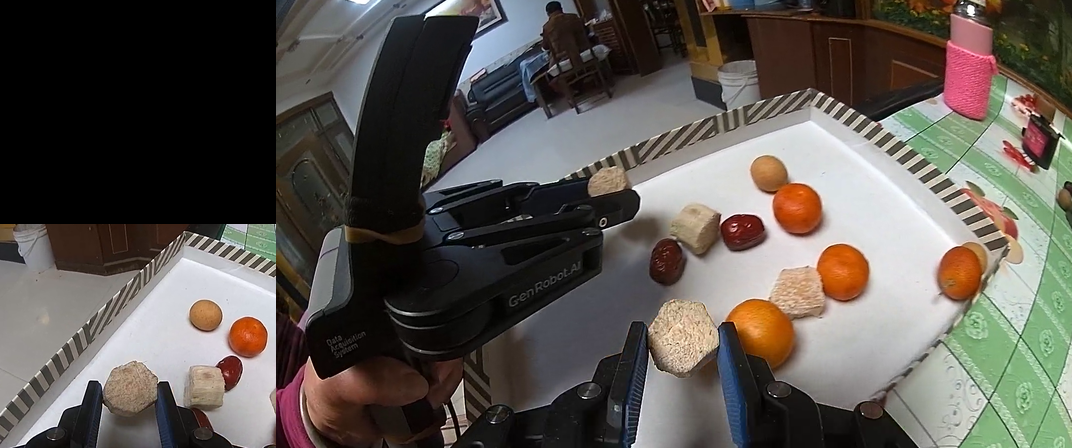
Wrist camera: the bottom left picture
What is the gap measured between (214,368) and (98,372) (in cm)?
8.2

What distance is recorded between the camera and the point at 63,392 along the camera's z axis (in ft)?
0.526

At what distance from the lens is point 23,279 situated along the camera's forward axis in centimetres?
166.6

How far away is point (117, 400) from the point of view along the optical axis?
0.361ft

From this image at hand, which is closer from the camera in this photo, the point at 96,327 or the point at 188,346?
the point at 96,327

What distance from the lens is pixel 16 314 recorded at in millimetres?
1403

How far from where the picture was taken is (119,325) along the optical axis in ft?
0.653

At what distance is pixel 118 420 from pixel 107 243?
146.6 centimetres

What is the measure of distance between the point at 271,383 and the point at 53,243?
1681mm

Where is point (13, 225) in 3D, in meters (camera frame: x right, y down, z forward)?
(-1.002, -0.896, 1.625)

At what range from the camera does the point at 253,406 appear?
0.158 m

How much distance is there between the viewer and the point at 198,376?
14.4cm

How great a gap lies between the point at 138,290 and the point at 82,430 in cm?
14.6

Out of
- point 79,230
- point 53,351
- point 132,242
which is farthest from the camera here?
point 132,242

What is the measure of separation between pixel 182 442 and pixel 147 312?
15.1 centimetres

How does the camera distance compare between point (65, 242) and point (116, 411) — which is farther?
point (65, 242)

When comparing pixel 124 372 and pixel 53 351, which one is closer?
pixel 124 372

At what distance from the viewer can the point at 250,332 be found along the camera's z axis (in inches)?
6.76

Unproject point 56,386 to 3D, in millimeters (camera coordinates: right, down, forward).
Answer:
(-53, 34, 150)

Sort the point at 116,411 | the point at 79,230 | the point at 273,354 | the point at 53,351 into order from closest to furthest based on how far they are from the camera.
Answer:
the point at 116,411, the point at 273,354, the point at 53,351, the point at 79,230

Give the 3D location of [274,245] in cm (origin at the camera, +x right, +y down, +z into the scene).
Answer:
(23.5, -15.2, 34.5)

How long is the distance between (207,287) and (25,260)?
193.2cm

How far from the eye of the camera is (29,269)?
68.92 inches
